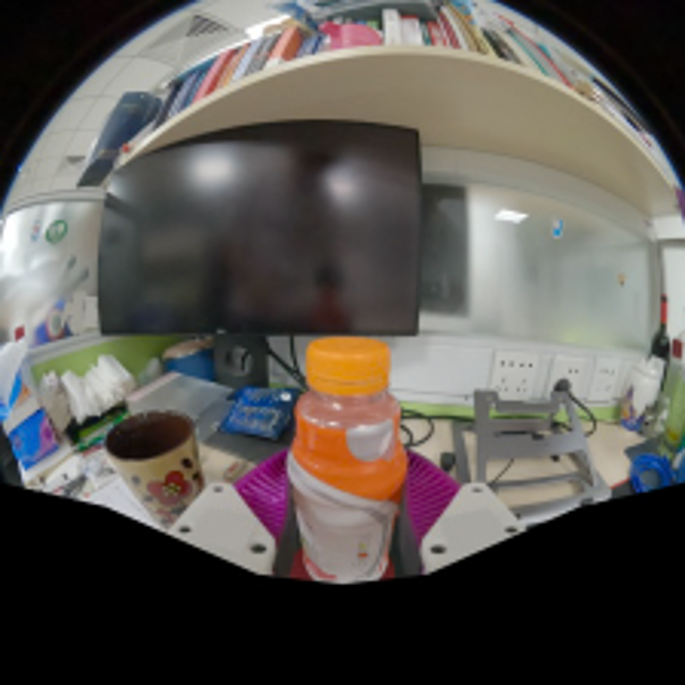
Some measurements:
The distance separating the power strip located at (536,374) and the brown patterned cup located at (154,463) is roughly 503 millimetres.
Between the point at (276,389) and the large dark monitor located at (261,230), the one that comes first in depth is the large dark monitor located at (261,230).
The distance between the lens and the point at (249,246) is 330 millimetres.
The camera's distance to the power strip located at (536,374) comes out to 356 millimetres.
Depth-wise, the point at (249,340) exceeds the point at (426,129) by 139 millimetres.
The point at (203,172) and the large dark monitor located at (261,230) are 144 millimetres apart.
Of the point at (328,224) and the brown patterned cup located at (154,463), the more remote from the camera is the point at (328,224).
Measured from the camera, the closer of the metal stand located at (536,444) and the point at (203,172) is the metal stand located at (536,444).
